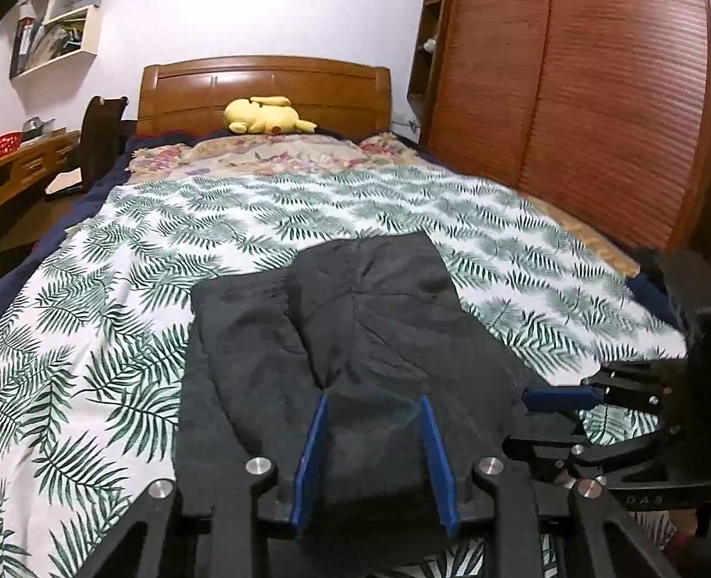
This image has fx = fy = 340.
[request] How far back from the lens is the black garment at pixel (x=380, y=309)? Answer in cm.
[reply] 27.4
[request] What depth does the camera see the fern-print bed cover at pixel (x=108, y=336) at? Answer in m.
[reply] 0.300
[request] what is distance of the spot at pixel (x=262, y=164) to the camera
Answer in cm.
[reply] 122.2
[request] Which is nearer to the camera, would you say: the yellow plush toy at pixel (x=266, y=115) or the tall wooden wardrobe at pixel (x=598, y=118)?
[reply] tall wooden wardrobe
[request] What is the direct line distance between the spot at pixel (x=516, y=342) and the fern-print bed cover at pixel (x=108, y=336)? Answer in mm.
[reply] 487
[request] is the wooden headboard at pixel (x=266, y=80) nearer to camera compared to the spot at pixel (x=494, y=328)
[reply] No.
